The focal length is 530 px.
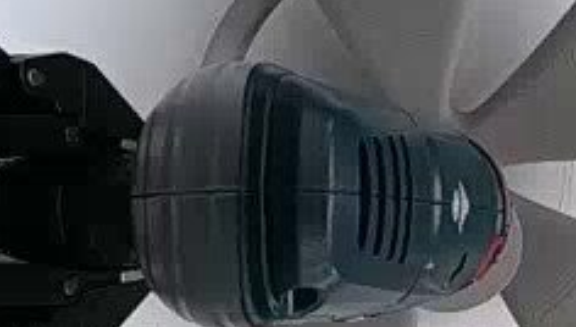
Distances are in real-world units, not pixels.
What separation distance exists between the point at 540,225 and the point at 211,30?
23.7 centimetres

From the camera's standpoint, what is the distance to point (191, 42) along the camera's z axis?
1.182 ft

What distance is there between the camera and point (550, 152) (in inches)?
10.51

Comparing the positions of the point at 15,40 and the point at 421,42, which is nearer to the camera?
the point at 421,42

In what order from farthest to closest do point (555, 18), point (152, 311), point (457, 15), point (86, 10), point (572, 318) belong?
point (152, 311) → point (86, 10) → point (555, 18) → point (572, 318) → point (457, 15)

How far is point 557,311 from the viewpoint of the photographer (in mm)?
287

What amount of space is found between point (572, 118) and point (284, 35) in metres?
0.182

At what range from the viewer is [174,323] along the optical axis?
16.54 inches

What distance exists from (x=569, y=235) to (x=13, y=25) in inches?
14.49

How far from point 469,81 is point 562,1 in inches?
2.86

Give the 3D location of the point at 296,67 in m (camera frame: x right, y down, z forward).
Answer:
(0.007, -0.062, 0.351)

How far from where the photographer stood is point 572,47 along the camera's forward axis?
0.805 ft

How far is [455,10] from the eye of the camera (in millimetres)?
259

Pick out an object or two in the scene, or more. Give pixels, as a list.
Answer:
- drill (330, 198)

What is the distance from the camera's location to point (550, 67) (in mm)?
252

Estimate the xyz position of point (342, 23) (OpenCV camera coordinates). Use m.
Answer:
(0.029, -0.072, 0.276)

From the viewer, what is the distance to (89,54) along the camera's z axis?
372 mm

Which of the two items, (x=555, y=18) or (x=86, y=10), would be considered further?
(x=86, y=10)
